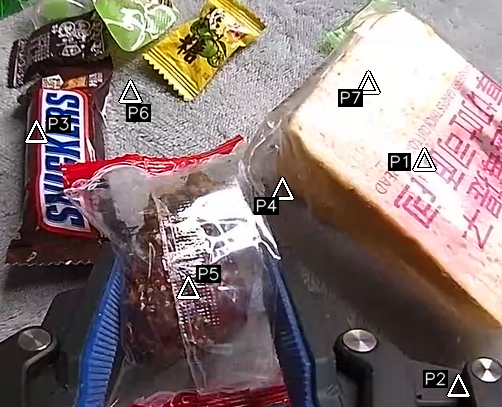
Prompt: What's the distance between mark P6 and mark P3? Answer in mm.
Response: 44

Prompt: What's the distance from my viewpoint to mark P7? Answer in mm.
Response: 137

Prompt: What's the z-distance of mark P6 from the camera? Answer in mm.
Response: 167

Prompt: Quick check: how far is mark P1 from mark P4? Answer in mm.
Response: 50

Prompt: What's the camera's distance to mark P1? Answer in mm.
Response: 129

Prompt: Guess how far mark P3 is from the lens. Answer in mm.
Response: 140

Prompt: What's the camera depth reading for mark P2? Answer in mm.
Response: 76

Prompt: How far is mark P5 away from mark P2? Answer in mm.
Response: 65

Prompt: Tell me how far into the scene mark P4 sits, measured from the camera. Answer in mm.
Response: 153

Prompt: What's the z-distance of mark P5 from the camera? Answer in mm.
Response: 102

